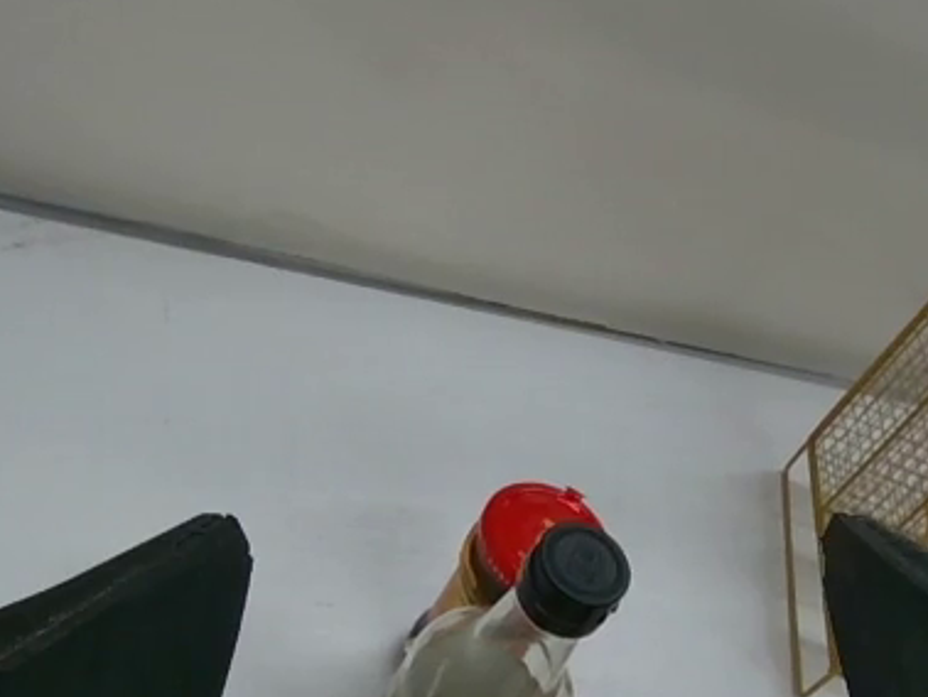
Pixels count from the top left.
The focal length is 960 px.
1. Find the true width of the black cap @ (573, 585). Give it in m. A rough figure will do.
About 0.03 m.
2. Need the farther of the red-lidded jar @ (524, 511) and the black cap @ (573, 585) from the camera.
The red-lidded jar.
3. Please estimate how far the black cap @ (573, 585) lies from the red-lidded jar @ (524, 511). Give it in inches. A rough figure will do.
About 7 in.
